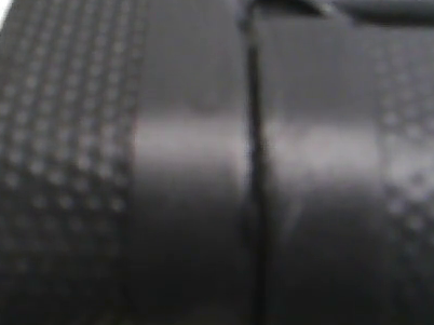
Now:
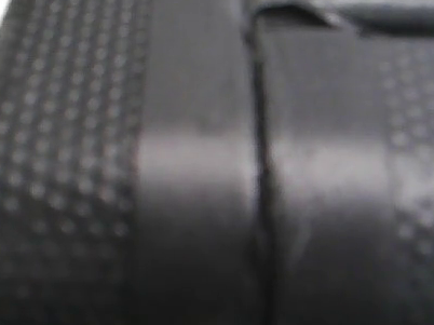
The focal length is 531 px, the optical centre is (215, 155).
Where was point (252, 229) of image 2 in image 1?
moved
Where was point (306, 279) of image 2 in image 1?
moved
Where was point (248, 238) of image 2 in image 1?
moved
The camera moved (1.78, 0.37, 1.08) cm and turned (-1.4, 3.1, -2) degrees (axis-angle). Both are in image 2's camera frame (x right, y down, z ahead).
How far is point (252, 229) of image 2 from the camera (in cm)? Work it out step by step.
Match in image 1: it moved, so can't triangulate
Estimated depth ≈ 4.3 cm
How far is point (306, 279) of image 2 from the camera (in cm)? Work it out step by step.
Match in image 1: it moved, so can't triangulate
Estimated depth ≈ 4.4 cm
